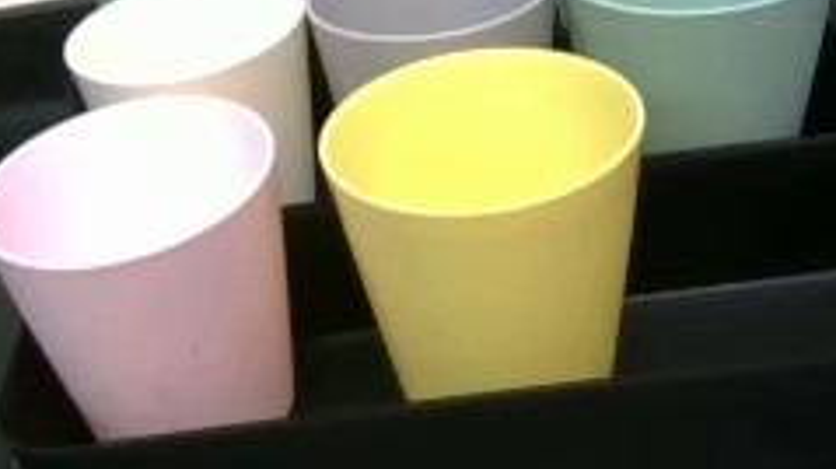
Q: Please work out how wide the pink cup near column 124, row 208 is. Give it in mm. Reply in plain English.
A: I'd estimate 65 mm.
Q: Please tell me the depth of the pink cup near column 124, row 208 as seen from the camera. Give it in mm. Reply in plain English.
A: Around 312 mm.
